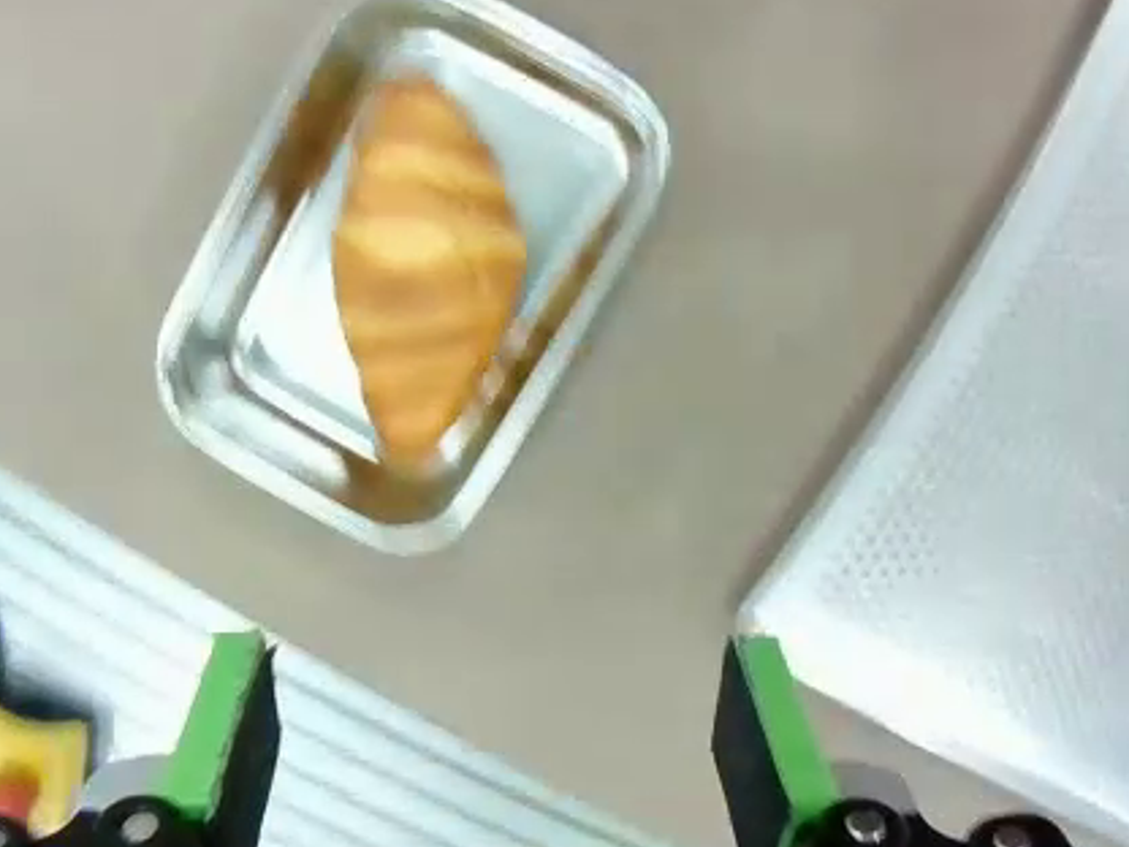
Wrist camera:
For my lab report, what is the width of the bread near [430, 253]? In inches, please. 2.8 inches.
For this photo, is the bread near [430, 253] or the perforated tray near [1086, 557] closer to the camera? The bread.
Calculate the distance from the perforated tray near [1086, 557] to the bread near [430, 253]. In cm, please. 31.9 centimeters.
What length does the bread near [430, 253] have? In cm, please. 12.5 centimeters.
